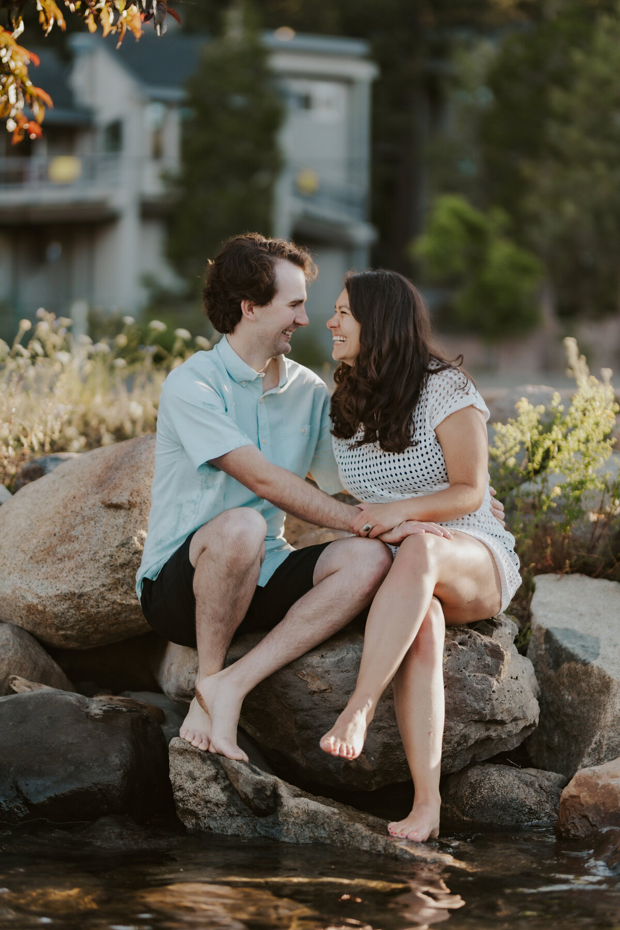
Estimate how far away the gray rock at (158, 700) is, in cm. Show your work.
Edges: (122, 692), (170, 741)
Real size ~ 28.3 cm
Apparent size = sqrt((170 - 122)**2 + (741 - 692)**2) = 69 px
Focal length ~ 990 px
Distance from the camera = focal length * real size / apparent size = 990 * 28.3 / 69 = 406.0 cm
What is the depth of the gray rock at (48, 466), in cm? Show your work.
Edges: (14, 486), (76, 452)
Real size ~ 36.8 cm
Apparent size = sqrt((76 - 14)**2 + (486 - 452)**2) = 71 px
Distance from the camera = focal length * real size / apparent size = 990 * 36.8 / 71 = 513.1 cm
